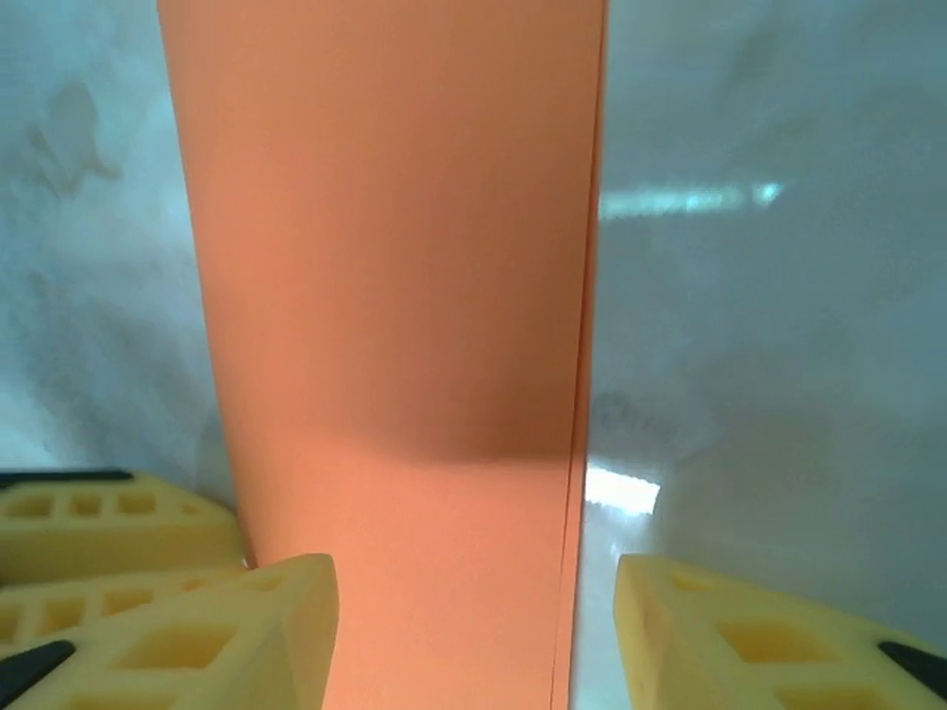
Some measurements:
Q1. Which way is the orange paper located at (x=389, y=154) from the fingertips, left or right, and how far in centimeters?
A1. 1.5 centimetres left

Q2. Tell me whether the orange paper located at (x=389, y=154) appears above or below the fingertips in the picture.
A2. above

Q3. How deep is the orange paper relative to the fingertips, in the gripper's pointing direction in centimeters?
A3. approx. 4.0 centimetres

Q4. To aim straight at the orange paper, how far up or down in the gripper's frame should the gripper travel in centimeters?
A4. 6.1 centimetres up

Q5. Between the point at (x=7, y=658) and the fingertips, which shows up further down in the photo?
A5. the point at (x=7, y=658)

